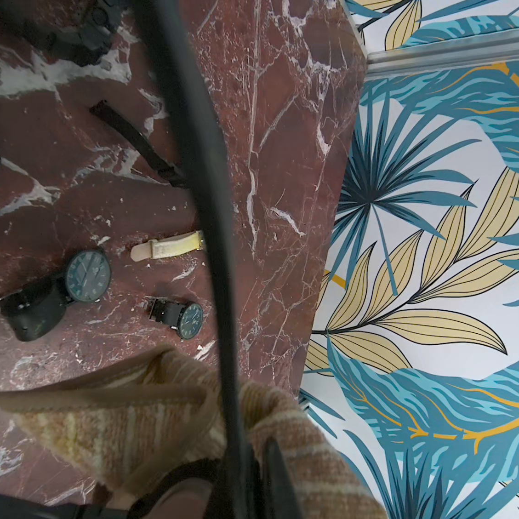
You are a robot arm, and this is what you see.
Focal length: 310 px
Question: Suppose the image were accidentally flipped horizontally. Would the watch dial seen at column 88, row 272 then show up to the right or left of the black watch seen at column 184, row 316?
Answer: right

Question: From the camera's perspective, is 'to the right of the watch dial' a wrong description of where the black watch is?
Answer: no

